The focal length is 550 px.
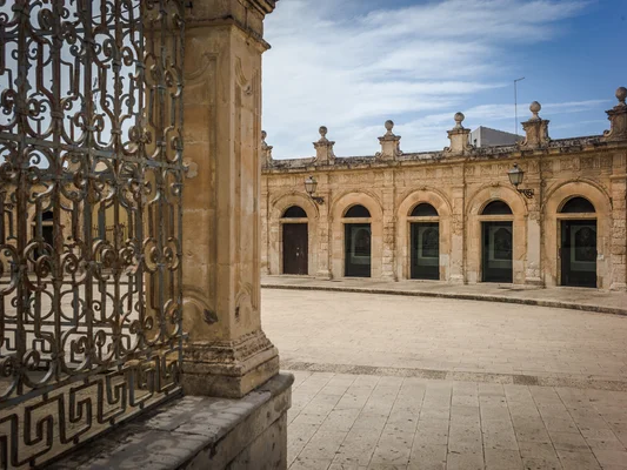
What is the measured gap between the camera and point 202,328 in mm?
3578

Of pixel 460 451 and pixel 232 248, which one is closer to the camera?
pixel 232 248

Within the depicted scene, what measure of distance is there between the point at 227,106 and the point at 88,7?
101cm

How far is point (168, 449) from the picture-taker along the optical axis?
2.66 meters

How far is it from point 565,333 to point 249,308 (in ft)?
28.7

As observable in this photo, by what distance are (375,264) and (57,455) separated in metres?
19.5

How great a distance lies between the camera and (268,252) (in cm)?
2347

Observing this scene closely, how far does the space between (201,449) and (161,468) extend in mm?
298

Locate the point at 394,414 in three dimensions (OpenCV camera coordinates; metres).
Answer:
(0.83, 1.84, 5.71)

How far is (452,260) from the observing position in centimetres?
2011

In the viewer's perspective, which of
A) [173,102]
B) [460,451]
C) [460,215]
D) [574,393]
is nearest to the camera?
[173,102]

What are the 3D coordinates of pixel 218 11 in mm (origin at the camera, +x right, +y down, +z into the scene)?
(-602, -1416, 3492)

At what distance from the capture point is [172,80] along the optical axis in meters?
3.46

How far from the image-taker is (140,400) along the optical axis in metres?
3.13

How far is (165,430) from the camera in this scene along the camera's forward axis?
9.56ft

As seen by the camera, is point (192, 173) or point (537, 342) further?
point (537, 342)

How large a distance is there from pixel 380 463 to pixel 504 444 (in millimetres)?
1217

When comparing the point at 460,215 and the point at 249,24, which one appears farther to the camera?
the point at 460,215

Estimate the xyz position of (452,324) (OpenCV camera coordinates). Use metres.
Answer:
(2.88, 1.87, 11.56)

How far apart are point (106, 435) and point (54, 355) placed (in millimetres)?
550

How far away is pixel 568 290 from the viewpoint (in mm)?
17399

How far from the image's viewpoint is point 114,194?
2917 mm

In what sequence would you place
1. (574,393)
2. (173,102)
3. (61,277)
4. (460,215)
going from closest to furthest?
(61,277) → (173,102) → (574,393) → (460,215)
